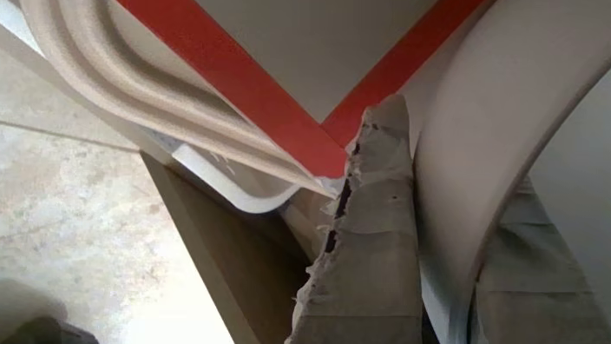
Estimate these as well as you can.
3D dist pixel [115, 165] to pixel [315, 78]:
55 centimetres
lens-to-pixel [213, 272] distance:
41 centimetres
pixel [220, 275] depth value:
40 centimetres
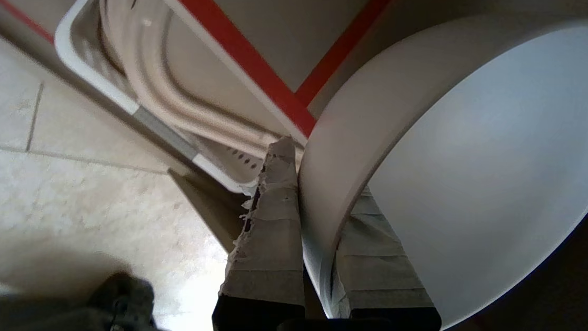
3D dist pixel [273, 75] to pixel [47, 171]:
54 centimetres
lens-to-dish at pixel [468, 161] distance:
19 centimetres
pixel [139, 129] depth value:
48 centimetres
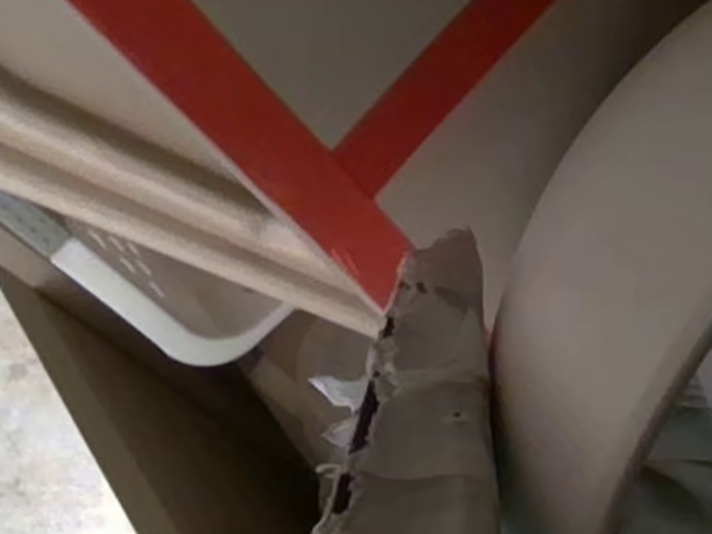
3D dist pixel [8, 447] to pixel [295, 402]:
27 centimetres
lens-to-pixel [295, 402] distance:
51 centimetres
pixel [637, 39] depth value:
14 centimetres
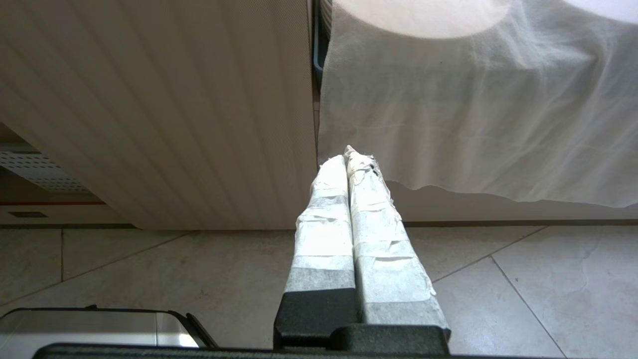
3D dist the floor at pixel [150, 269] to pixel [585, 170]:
83 centimetres
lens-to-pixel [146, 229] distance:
69 centimetres
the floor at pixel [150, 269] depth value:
69 centimetres
